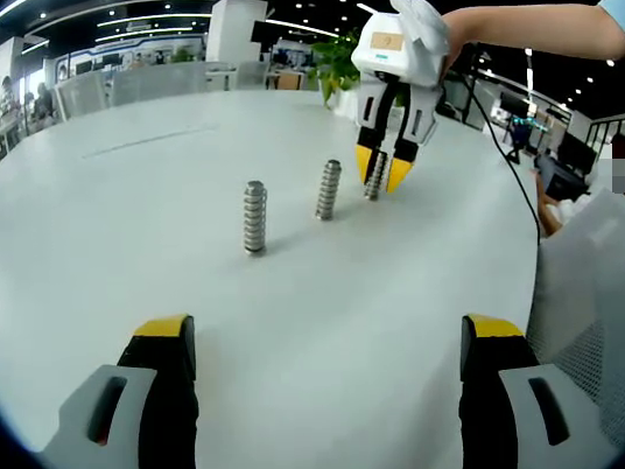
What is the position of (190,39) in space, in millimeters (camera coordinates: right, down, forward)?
(-2878, -4338, 3778)

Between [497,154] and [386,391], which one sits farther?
[497,154]

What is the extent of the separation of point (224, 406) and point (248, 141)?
391mm

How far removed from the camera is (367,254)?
0.206 metres

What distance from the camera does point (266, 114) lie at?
1.915 feet

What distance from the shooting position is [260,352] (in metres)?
0.128

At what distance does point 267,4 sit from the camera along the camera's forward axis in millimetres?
3556

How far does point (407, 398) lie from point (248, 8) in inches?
238.74

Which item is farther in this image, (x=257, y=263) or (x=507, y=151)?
(x=507, y=151)

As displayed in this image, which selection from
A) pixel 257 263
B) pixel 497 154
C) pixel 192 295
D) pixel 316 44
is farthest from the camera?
pixel 497 154

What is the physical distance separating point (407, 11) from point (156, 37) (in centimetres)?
656.2

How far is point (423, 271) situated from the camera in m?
0.197

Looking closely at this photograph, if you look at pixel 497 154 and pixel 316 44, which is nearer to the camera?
pixel 316 44

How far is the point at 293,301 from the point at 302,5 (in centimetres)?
654.6

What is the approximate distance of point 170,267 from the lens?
16.4cm

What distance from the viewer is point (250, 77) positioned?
8.933 ft

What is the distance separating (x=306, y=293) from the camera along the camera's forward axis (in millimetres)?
168

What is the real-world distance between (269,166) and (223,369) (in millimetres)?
267

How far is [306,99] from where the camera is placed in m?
0.883

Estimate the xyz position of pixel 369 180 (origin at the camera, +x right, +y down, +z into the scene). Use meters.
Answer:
(0.066, -0.063, 0.276)

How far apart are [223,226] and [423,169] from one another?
359mm

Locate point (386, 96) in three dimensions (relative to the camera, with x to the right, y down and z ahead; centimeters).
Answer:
(7.6, -14.1, 21.6)

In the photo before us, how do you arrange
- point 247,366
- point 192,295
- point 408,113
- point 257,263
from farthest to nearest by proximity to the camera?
point 408,113 → point 257,263 → point 192,295 → point 247,366
